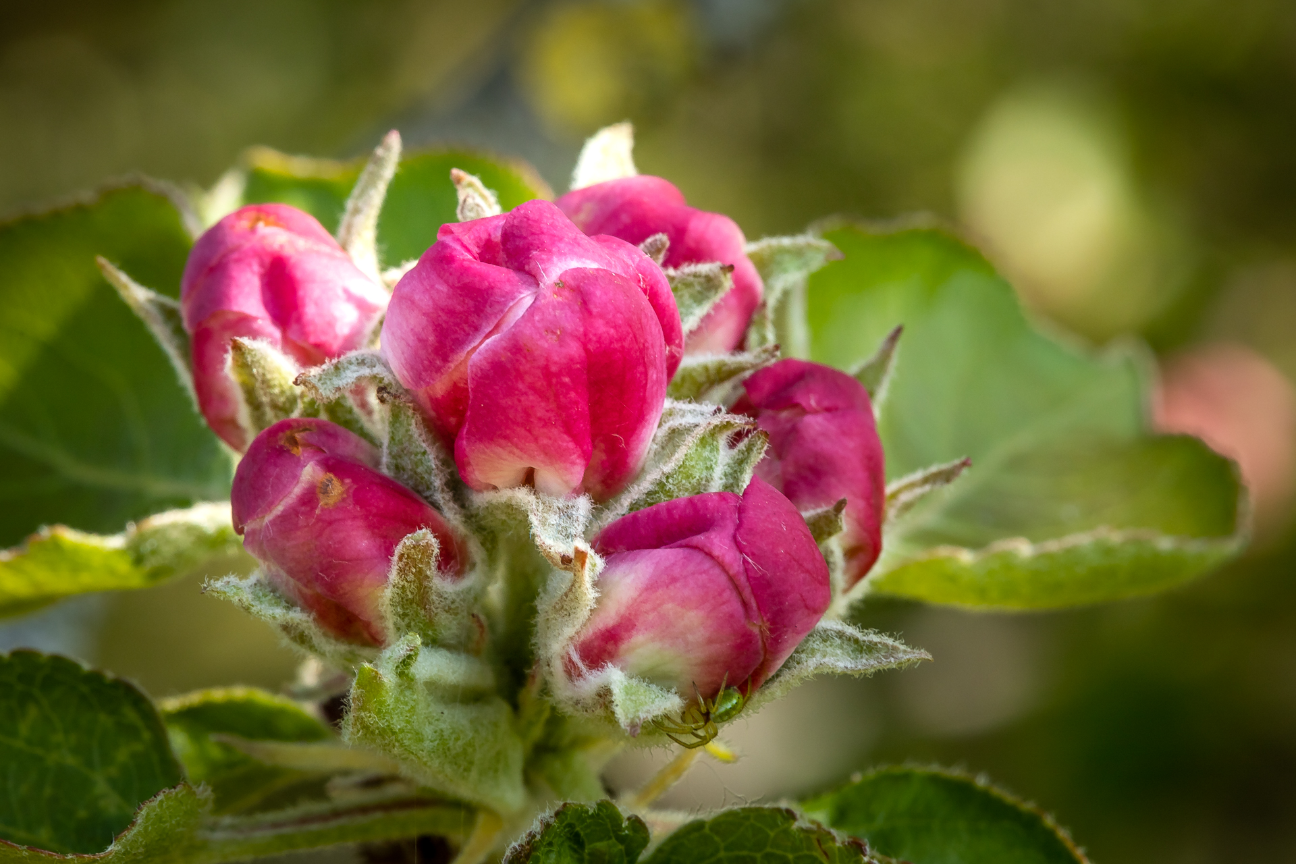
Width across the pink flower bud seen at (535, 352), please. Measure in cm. 1.4 centimeters
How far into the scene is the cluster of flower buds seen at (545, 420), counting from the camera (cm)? 8.7 centimeters
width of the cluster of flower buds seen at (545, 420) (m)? 0.035 meters
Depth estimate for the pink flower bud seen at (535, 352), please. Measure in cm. 8.5 centimeters
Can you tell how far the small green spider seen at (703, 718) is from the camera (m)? 0.088 meters
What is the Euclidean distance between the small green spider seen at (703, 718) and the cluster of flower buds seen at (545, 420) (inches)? 0.6 inches
